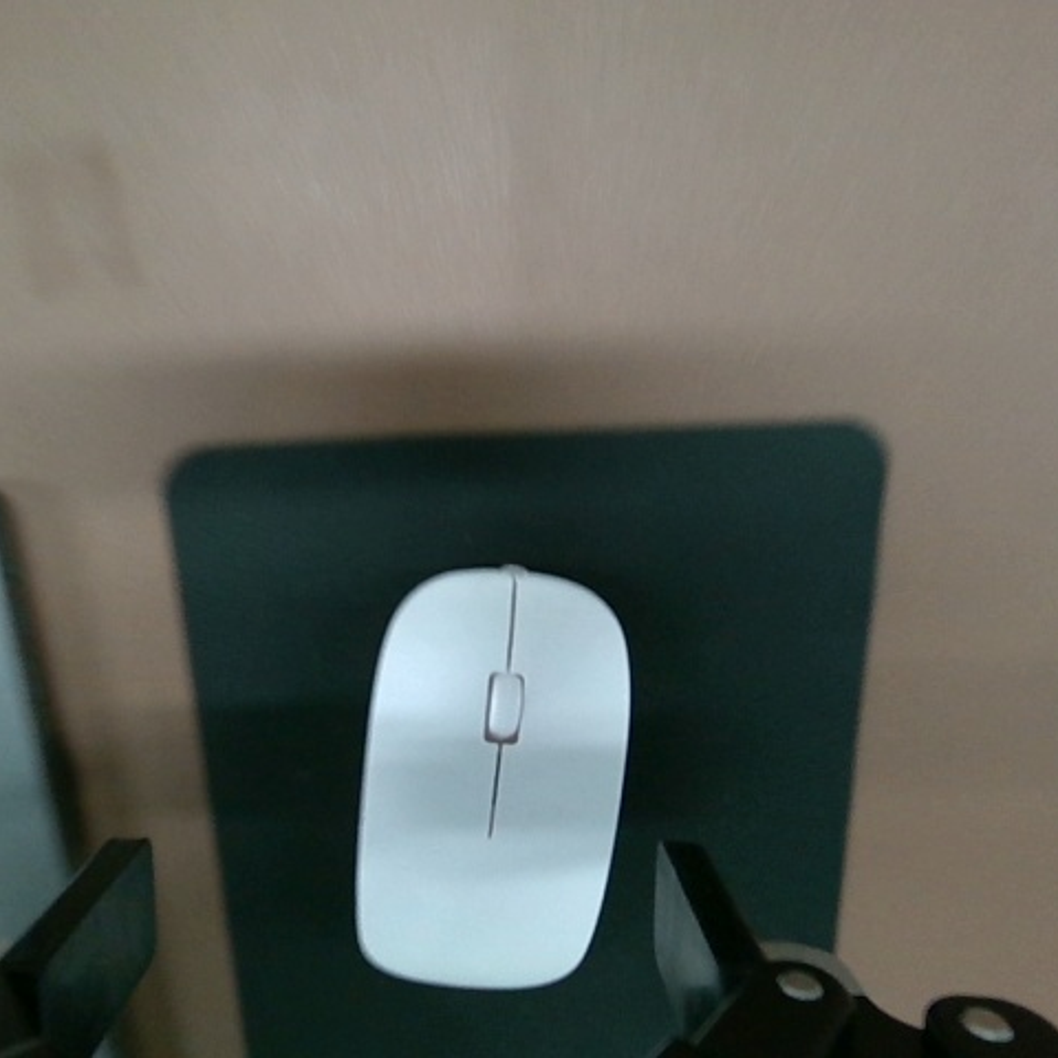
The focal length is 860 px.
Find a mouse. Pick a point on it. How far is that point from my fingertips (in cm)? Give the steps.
Where the fingertips would meet: pixel (407, 861), depth ≈ 16.4 cm
Mouse: pixel (501, 693), depth ≈ 19.9 cm
Ahead = object depth - fingertip depth = 19.9 - 16.4 = 3.5 cm
Right of the fingertips ≈ 2.0 cm
Down from the fingertips ≈ -2.6 cm
Straight-line distance = √(ahead² + right² + down²) = √(3.5² + 2.0² + (-2.6)²) = 4.8 cm
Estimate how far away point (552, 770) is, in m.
0.202
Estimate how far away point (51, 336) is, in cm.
18.5
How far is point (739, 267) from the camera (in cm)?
18.2
